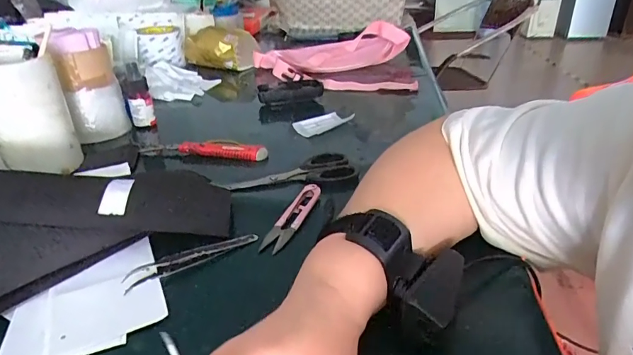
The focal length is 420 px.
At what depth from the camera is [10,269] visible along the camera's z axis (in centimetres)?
31.8

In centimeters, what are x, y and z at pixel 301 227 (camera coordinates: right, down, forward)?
(-1.4, 4.6, 39.0)

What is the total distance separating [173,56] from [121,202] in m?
0.59

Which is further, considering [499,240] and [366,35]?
[366,35]

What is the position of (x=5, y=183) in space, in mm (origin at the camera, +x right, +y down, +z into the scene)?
(-268, 5, 365)

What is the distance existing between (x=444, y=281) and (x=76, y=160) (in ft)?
1.42

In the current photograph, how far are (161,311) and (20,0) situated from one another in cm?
183.5

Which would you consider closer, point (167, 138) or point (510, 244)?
point (510, 244)

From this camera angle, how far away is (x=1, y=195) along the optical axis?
1.153 ft

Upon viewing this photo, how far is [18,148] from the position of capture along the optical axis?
0.45 metres

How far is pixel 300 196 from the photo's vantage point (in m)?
0.43

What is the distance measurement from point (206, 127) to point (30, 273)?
0.45 m

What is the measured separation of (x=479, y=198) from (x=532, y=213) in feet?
0.13

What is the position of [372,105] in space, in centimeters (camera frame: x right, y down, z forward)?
(10.6, -13.8, 80.7)

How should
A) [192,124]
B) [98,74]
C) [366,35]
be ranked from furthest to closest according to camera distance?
[366,35]
[192,124]
[98,74]

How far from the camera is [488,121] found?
0.33 metres

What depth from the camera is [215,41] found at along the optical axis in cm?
84.5

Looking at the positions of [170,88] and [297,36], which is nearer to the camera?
[170,88]

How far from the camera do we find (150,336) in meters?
0.29

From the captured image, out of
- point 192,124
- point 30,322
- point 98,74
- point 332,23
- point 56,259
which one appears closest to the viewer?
point 30,322

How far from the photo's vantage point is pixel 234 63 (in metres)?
0.86

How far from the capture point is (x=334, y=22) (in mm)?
1160

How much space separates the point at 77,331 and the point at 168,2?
3.314 feet
